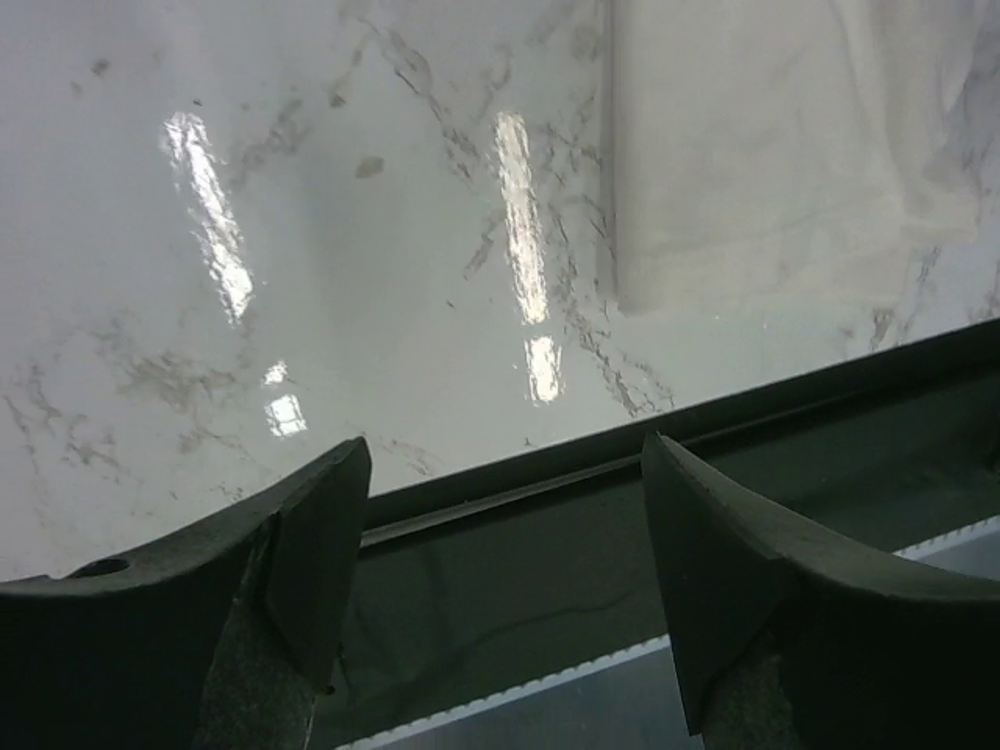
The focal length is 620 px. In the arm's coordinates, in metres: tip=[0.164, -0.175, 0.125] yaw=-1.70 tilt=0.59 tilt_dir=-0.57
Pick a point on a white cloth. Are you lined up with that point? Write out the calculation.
White cloth: pixel (783, 167)
Spot straight below the gripper: (428, 328)
Error right in the picture ≈ 0.159 m
Error up in the picture ≈ 0.061 m
Picture right, in the arm's axes = (cos(yaw), sin(yaw)) = (cos(-1.70), sin(-1.70)) = (-0.129, -0.992)
Picture up, in the arm's axes = (-sin(yaw), cos(yaw)) = (0.992, -0.129)
Move = error right · picture right + error up · picture up = 0.159 · (-0.129, -0.992) + 0.061 · (0.992, -0.129) = (0.040, -0.166) m
New position = tip + move = (0.164, -0.175) + (0.040, -0.166) = (0.204, -0.341) m
Length of the move = √(0.040² + (-0.166)²) = 0.171 m
Lined up (within 0.02 m)? 0.171 ≥ 0.02, so no
